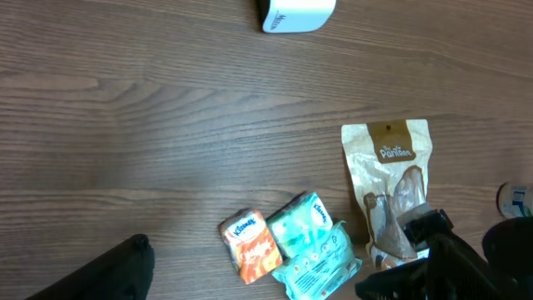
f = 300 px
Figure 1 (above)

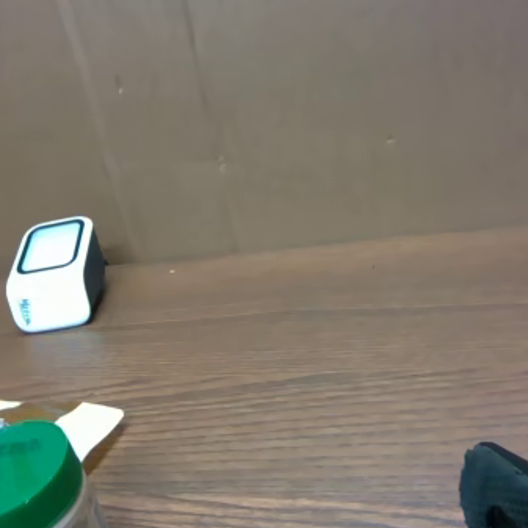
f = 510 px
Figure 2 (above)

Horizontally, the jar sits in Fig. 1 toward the right.
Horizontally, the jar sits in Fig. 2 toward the left.
